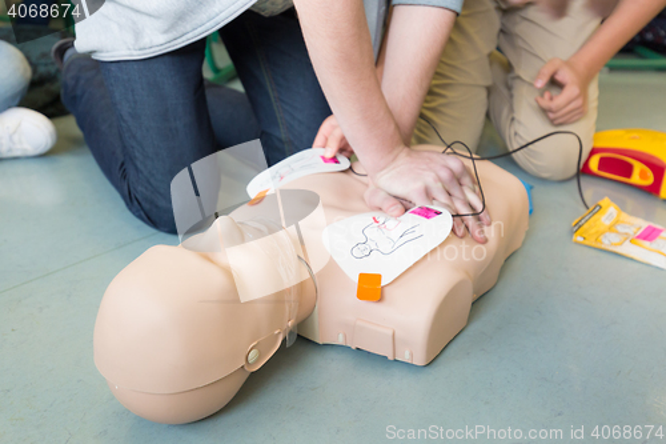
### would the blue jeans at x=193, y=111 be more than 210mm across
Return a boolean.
true

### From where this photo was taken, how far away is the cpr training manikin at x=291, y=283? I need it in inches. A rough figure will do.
37in

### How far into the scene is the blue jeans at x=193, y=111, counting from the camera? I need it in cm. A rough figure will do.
129cm

